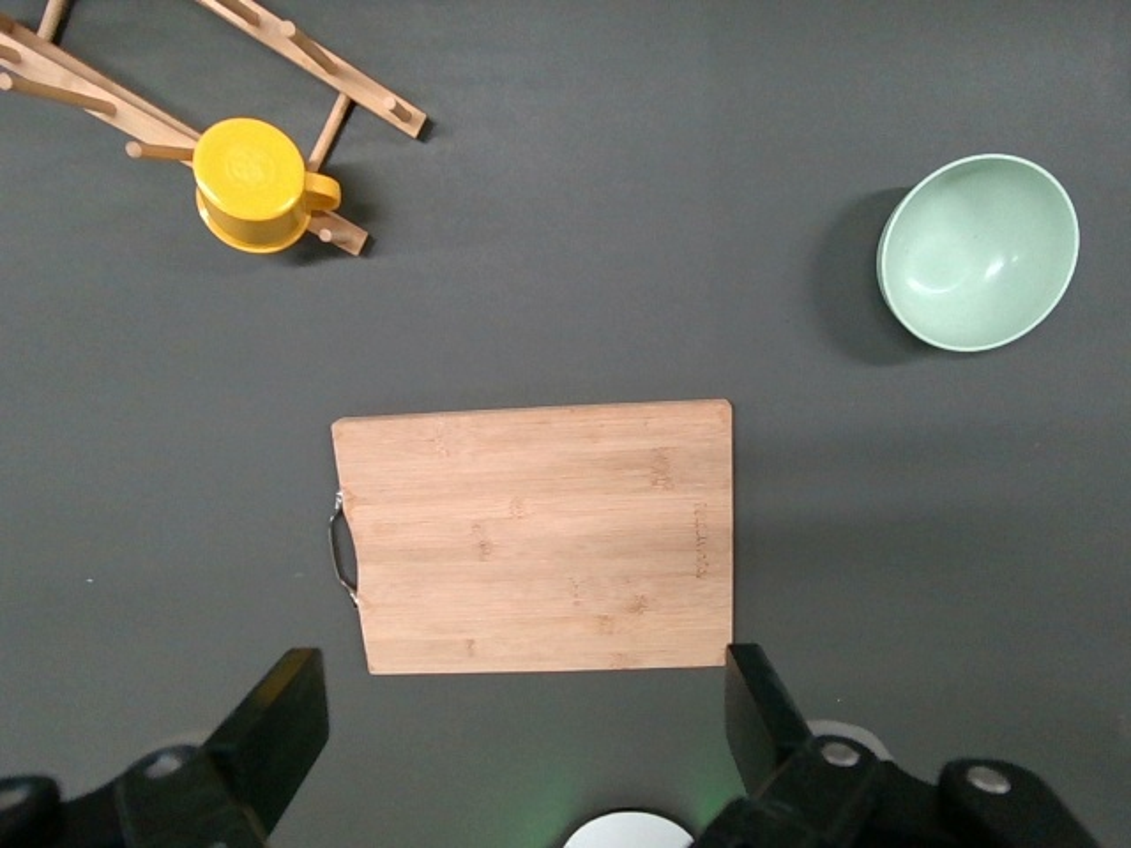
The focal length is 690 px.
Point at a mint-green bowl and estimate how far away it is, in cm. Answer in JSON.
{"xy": [976, 253], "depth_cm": 51.9}
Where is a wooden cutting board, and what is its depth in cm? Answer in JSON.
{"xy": [532, 532], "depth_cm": 59.0}
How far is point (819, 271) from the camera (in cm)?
53.8
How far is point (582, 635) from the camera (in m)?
0.61
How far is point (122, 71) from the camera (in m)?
0.53
